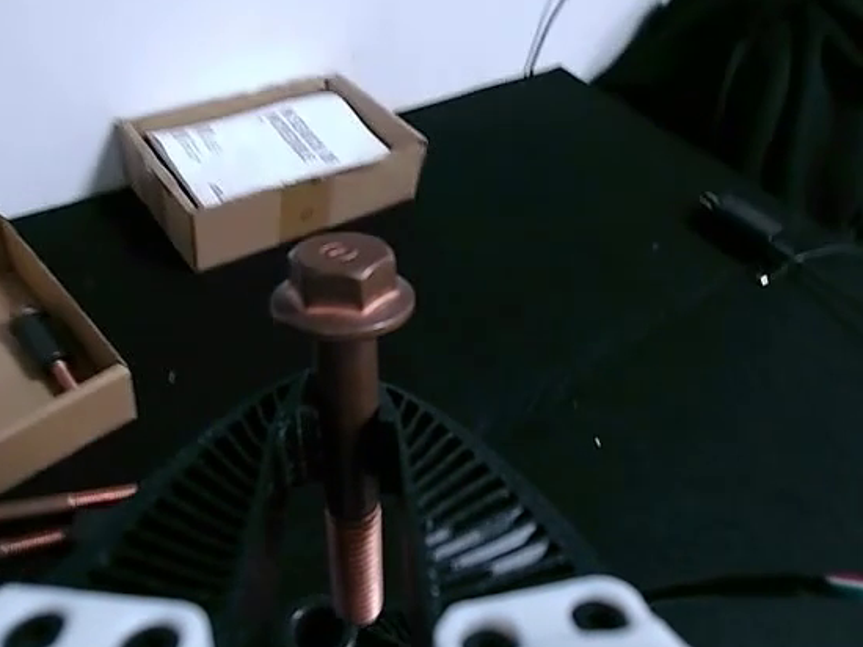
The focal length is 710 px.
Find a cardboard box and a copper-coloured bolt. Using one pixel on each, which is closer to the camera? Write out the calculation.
Cardboard box: at (215, 236), depth: about 42.2 cm
Copper-coloured bolt: at (344, 296), depth: about 10.9 cm
Compare the depths: 10.9 < 42.2
Closer: copper-coloured bolt
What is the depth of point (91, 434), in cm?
34.0
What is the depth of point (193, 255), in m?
0.422
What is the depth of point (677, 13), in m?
0.742
